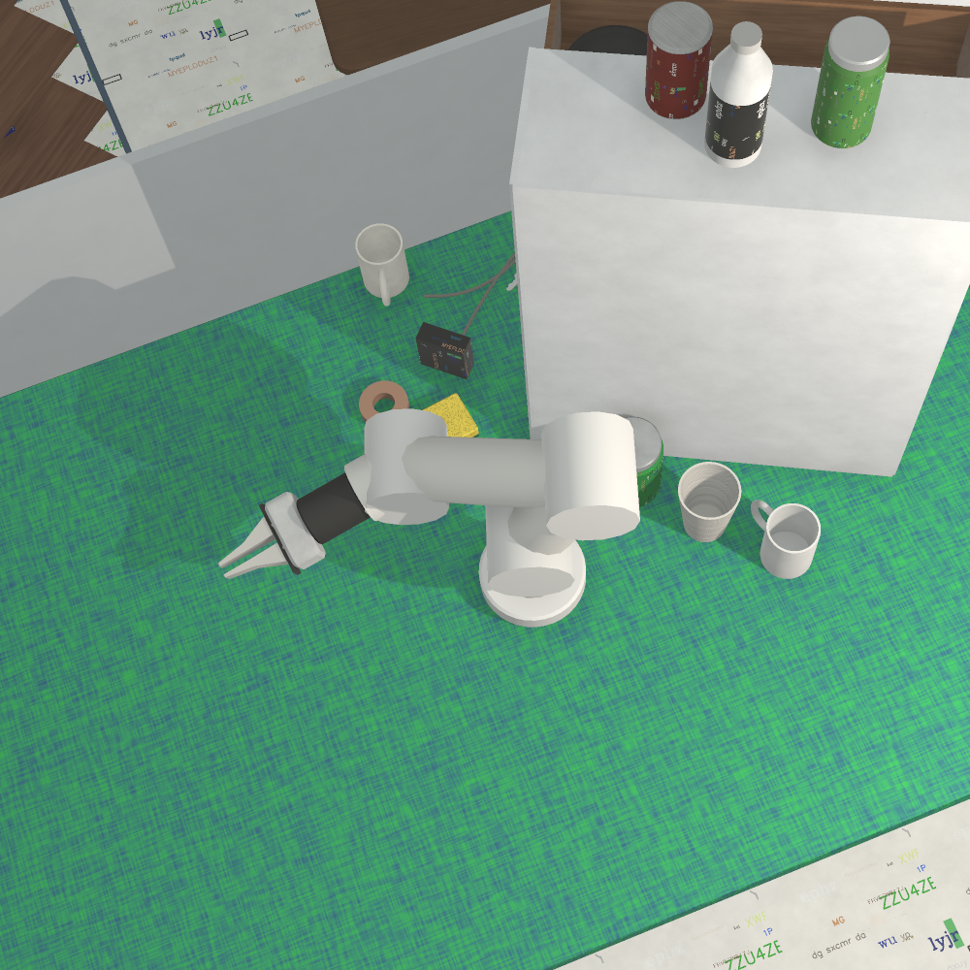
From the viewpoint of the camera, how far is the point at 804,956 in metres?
3.073

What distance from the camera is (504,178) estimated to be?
114.17 inches

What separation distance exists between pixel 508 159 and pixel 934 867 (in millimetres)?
1448

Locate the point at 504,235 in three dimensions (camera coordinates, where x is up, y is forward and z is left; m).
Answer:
(0.371, 2.617, -0.030)

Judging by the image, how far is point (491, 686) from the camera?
2344 millimetres

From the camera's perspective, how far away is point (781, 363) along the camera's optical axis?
216.5 cm

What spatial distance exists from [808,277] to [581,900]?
32.84 inches

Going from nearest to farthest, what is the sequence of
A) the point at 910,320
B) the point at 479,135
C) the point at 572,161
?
the point at 572,161 → the point at 910,320 → the point at 479,135

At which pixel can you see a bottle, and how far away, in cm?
(738, 98), 175.7 cm

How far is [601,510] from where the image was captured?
2033 millimetres

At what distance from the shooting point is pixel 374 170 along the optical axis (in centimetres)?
274.0

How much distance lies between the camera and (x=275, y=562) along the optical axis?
2314mm

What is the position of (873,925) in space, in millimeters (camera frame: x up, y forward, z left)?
(-773, 3087, -681)

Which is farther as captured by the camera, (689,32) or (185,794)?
(185,794)

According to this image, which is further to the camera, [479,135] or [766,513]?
[479,135]

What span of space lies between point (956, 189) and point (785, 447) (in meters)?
0.608

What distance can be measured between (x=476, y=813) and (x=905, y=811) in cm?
54.8

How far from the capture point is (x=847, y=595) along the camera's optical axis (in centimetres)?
236.5
